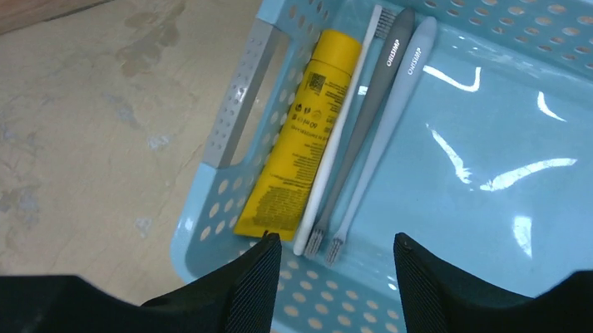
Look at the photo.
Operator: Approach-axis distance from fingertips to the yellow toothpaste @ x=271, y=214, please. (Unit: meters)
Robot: approx. 0.070 m
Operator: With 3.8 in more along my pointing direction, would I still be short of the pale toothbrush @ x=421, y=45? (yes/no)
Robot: yes
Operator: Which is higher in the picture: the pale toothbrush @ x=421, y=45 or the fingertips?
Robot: the pale toothbrush @ x=421, y=45
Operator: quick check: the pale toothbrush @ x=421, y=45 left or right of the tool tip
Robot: right
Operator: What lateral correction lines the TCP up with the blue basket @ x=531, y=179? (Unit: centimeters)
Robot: right: 13.0 cm
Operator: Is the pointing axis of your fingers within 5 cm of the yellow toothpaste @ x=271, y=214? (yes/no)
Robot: no
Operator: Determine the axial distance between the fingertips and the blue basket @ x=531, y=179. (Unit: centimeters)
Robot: approx. 7.9 cm
